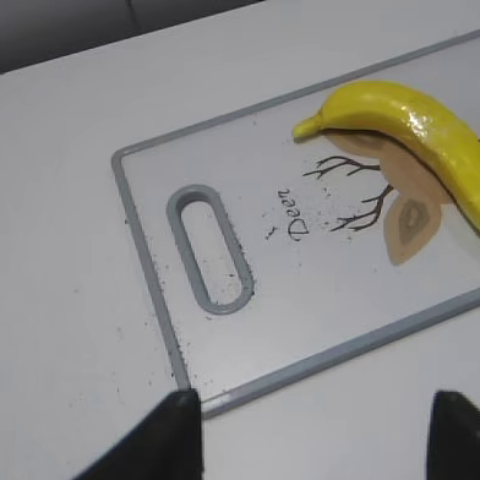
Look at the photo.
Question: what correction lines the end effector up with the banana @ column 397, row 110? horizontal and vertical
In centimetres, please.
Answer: right by 6.0 cm / up by 3.4 cm

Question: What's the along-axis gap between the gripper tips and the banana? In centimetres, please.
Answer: 33.0 cm

